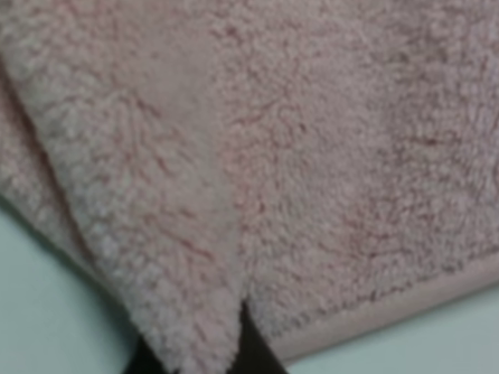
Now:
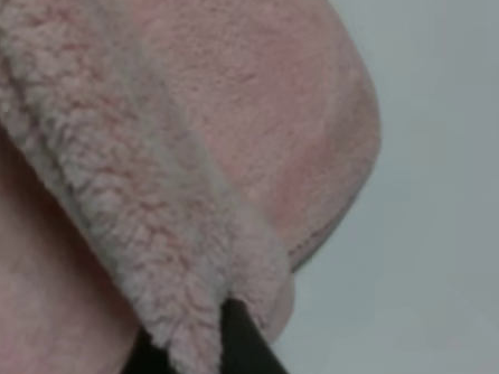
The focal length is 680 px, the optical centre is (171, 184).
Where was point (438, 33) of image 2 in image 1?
out of view
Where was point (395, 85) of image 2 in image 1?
out of view
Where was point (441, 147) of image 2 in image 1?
out of view
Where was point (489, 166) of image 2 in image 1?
out of view
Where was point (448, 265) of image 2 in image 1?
out of view
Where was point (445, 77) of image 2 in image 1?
out of view
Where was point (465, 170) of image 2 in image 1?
out of view
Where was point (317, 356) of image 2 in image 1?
out of view
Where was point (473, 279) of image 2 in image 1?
out of view
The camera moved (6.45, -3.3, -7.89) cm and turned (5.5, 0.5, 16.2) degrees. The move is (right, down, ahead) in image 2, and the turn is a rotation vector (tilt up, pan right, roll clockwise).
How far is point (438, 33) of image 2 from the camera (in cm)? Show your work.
Match in image 1: out of view, so can't triangulate
Depth ≈ 22.7 cm
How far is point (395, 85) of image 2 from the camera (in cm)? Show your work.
Match in image 1: out of view, so can't triangulate
Depth ≈ 22.4 cm
